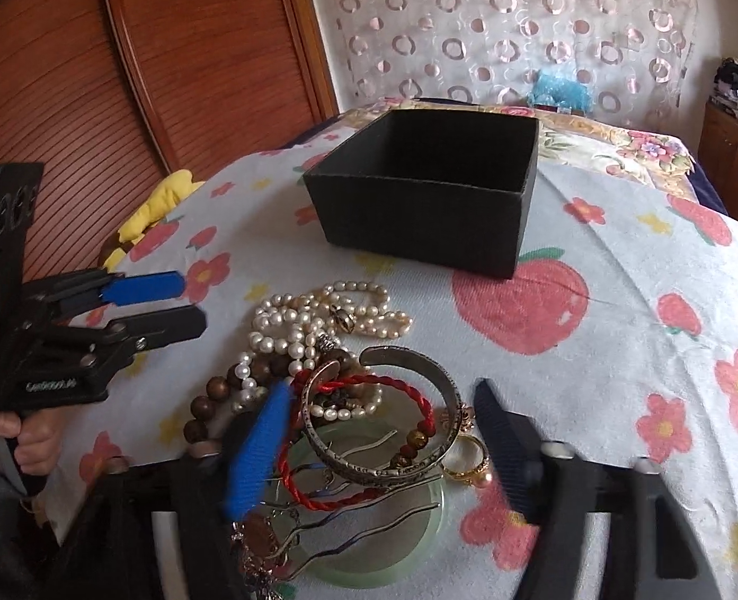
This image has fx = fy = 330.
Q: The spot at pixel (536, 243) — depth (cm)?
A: 18.6
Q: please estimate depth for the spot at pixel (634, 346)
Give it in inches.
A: 4.9
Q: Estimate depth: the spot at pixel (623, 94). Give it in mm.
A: 1129
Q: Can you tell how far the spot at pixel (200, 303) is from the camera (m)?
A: 0.216
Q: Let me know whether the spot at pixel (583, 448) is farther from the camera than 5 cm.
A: Yep.
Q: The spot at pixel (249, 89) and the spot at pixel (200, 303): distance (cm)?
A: 102.8
